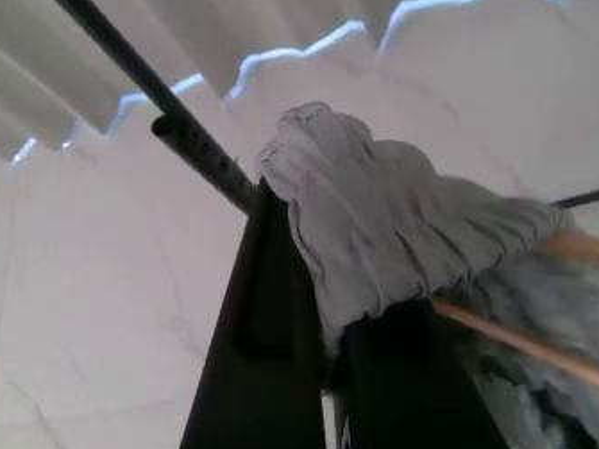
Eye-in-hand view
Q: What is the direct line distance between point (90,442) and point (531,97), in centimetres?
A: 122.8 cm.
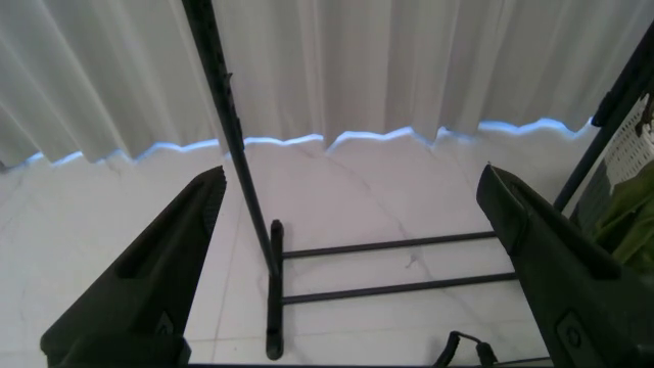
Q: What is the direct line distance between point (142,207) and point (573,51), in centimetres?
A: 163.6 cm.
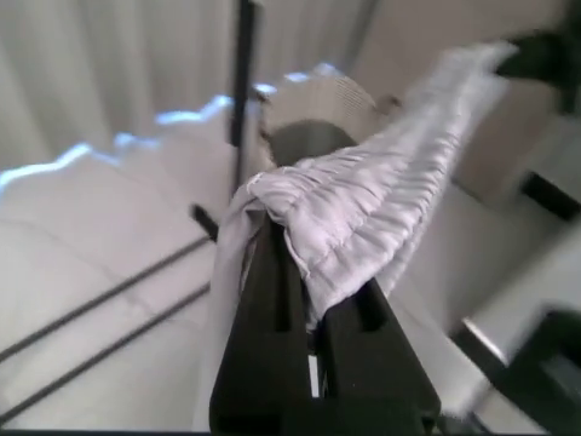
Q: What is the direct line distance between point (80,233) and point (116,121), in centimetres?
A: 42.3 cm.
